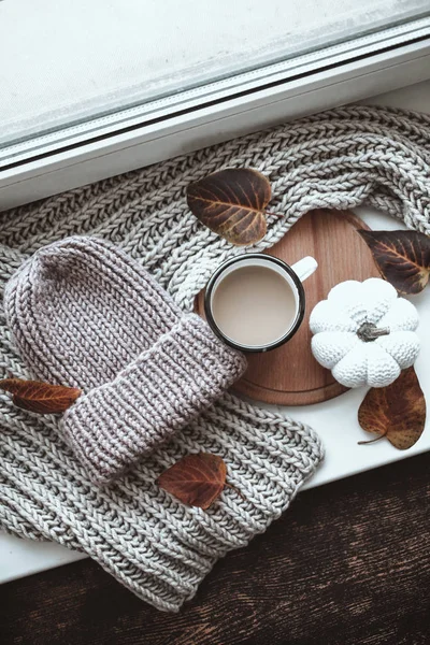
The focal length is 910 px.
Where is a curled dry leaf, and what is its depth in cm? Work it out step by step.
Location: (395, 411)
Edge pixels: (372, 442), (415, 373)
Size in the image = sqrt((415 - 372)^2 + (442 - 373)^2) = 81 px
Actual size: about 7.4 cm
Depth = focal length * actual size / size in the image = 910 * 7.4 / 81 = 83.1 cm
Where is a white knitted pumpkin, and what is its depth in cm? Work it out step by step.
Location: (364, 332)
Edge pixels: (323, 300), (407, 367)
Size in the image = sqrt((407 - 323)^2 + (367 - 300)^2) = 107 px
Actual size: about 9.3 cm
Depth = focal length * actual size / size in the image = 910 * 9.3 / 107 = 79.1 cm
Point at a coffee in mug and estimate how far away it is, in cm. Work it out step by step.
Location: (257, 300)
Edge pixels: (212, 328), (316, 264)
Size in the image = sqrt((316 - 212)^2 + (328 - 264)^2) = 122 px
Actual size: about 10.7 cm
Depth = focal length * actual size / size in the image = 910 * 10.7 / 122 = 79.8 cm
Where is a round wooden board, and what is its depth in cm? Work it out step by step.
Location: (297, 354)
Edge pixels: (277, 403), (340, 212)
Size in the image = sqrt((340 - 277)^2 + (403 - 212)^2) = 201 px
Actual size: about 18.4 cm
Depth = focal length * actual size / size in the image = 910 * 18.4 / 201 = 83.3 cm
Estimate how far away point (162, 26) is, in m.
0.759
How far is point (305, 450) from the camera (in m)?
0.836
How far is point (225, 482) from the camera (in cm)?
83.1
